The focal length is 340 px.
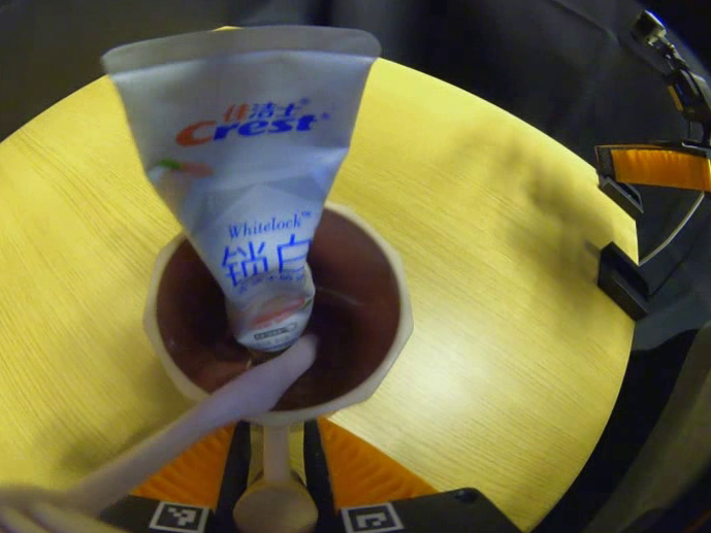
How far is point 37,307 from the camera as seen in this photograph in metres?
0.152

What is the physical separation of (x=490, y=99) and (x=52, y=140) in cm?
84.9

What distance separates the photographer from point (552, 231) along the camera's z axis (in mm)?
276

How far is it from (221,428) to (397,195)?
0.706 feet

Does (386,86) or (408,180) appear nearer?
(408,180)

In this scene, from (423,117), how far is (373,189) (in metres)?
0.147

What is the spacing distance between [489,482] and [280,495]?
170 millimetres

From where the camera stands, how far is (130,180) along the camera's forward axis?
0.215 metres

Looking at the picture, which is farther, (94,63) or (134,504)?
(94,63)

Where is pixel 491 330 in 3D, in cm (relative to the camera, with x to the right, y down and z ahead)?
(9.6, 4.8, 21.2)

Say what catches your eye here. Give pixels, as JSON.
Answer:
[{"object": "pale toothbrush", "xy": [198, 414]}, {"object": "beige cup", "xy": [385, 261]}, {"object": "white toothpaste tube", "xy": [252, 166]}]

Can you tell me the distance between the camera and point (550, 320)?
228 millimetres

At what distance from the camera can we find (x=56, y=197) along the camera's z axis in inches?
7.68

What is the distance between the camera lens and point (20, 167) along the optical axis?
201 millimetres

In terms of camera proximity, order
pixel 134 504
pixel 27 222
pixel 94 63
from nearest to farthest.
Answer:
pixel 134 504, pixel 27 222, pixel 94 63

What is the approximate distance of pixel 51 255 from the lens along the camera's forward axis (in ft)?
0.564

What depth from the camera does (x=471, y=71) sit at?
2.103 feet

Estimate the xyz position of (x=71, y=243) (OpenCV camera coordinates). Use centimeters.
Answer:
(-21.0, -2.3, 18.0)
